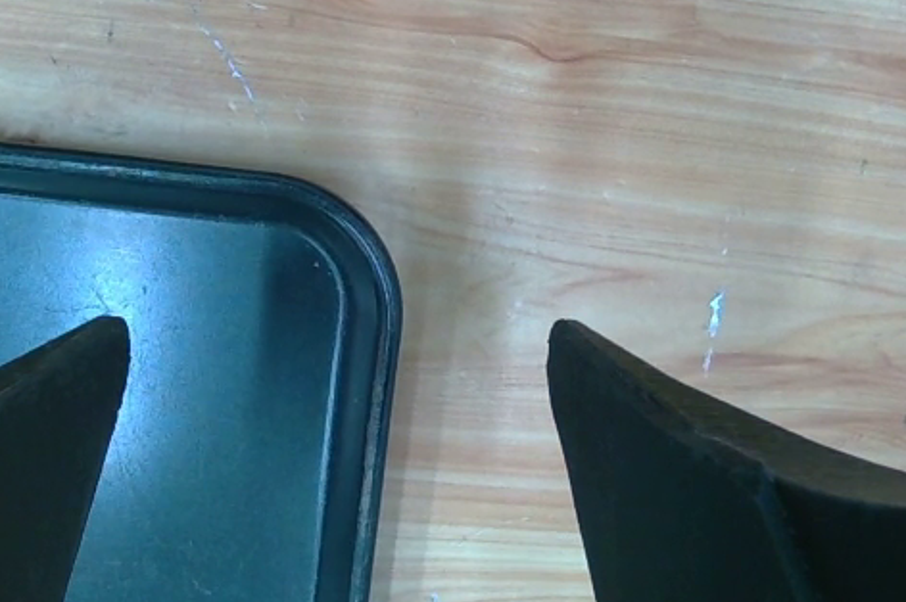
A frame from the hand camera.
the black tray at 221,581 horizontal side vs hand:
left
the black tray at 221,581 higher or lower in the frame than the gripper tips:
lower
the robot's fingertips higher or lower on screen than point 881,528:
higher
